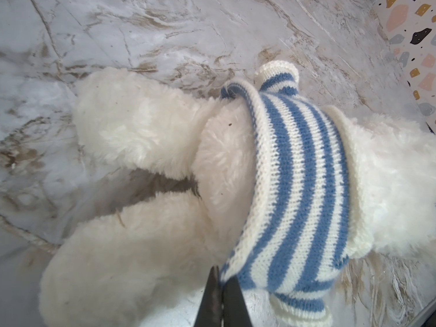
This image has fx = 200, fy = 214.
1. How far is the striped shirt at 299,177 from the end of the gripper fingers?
6 centimetres
